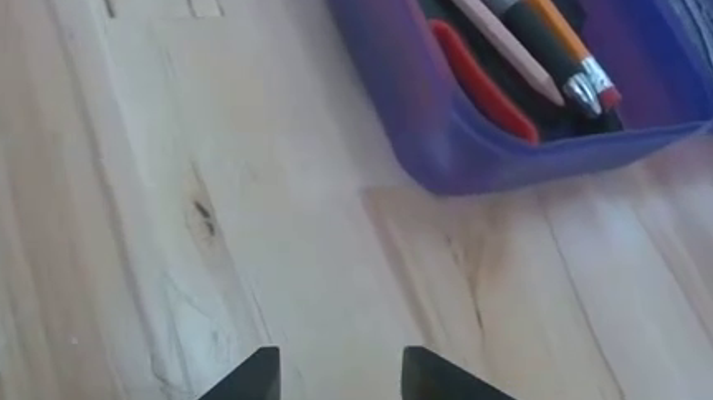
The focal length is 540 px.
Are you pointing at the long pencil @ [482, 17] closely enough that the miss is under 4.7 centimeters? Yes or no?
No

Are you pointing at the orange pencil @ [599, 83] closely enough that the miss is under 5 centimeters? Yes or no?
No

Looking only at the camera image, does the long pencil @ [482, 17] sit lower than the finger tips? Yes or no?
No

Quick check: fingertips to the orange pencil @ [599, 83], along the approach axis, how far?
11.2 centimeters

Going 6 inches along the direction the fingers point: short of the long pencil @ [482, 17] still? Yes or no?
No

